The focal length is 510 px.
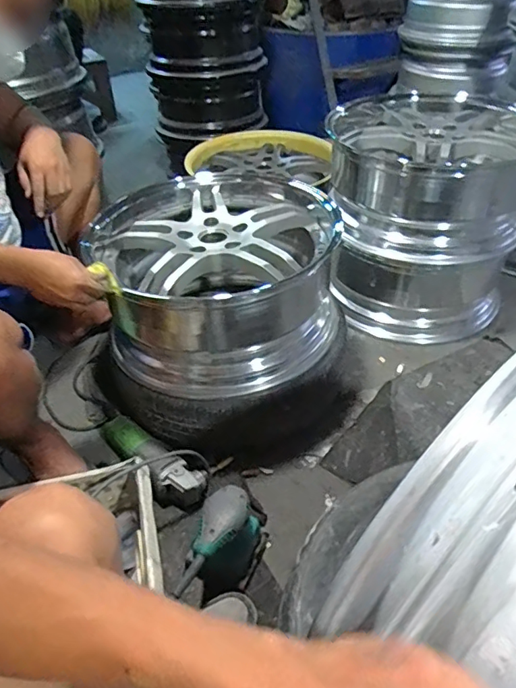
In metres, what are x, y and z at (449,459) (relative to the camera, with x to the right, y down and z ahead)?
(0.143, 0.086, 0.386)

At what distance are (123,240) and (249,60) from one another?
3.926 ft

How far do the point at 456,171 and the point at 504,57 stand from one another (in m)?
0.698

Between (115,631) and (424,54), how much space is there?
1.737 metres

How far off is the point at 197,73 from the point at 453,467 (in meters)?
1.844

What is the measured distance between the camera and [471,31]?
1444mm

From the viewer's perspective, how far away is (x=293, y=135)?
71.81 inches

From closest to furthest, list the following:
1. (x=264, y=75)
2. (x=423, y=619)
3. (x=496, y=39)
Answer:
(x=423, y=619) → (x=496, y=39) → (x=264, y=75)

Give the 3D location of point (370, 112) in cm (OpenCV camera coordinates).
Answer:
(28.8, -59.0, 128.3)

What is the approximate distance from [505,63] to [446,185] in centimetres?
70.5

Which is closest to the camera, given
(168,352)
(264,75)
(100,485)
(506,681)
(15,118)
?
(506,681)

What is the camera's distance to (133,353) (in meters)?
1.006

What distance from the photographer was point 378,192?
114.2 centimetres

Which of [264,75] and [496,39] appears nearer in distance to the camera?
[496,39]

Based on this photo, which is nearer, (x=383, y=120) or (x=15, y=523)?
(x=15, y=523)

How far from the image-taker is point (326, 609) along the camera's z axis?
0.412 meters

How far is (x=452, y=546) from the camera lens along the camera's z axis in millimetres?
372

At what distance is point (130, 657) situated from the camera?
304 millimetres

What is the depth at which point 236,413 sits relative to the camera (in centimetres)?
95.4

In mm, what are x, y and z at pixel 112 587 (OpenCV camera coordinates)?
(-93, 156, 331)

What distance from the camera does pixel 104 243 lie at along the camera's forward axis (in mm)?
1049

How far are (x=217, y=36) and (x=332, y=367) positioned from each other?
140.4cm
